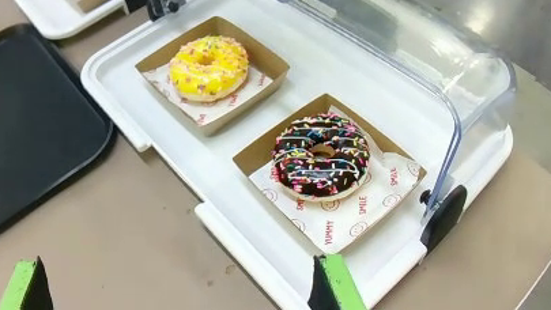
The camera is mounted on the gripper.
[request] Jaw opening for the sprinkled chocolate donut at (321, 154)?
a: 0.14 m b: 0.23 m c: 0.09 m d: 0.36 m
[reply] c
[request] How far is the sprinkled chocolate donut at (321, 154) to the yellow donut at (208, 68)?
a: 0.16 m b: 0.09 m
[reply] a
